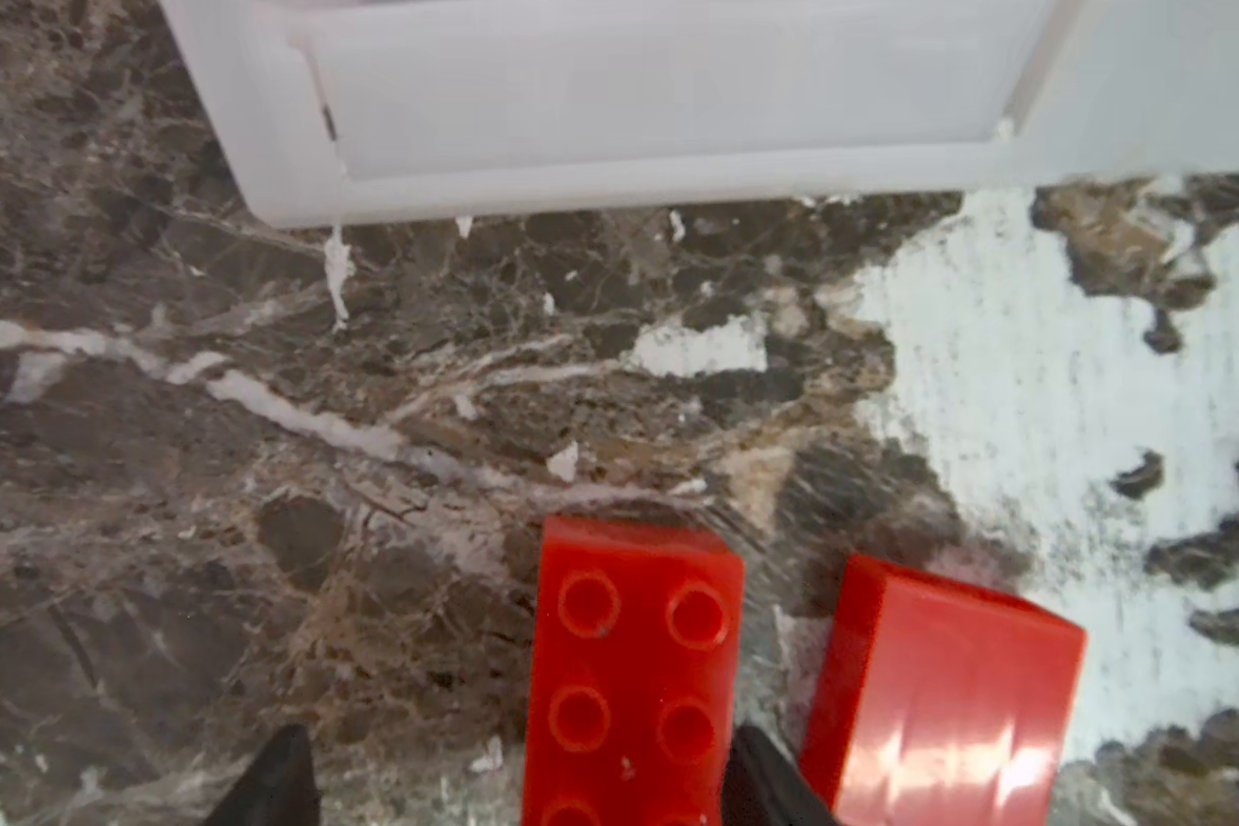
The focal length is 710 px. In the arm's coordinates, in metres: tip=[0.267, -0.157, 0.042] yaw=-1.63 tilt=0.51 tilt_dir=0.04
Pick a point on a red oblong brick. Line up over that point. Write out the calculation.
Red oblong brick: at (622, 718)
Going straight down, the gripper lands at: (515, 712)
Offset right in the image ≈ 0.016 m
Offset up in the image ≈ 0.000 m
Image right, in the arm's axes = (cos(yaw), sin(yaw)) = (cos(-1.63), sin(-1.63)) = (-0.059, -0.998)
Image up, in the arm's axes = (-sin(yaw), cos(yaw)) = (0.998, -0.059)
Move = offset right · image right + offset up · image up = 0.016 · (-0.059, -0.998) + 0.000 · (0.998, -0.059) = (-0.001, -0.016) m
New position = tip + move = (0.267, -0.157) + (-0.001, -0.016) = (0.266, -0.173) m
Distance to move = √((-0.001)² + (-0.016)²) = 0.016 m
Lined up before the move (within 0.02 m)? 0.016 < 0.02, so yes
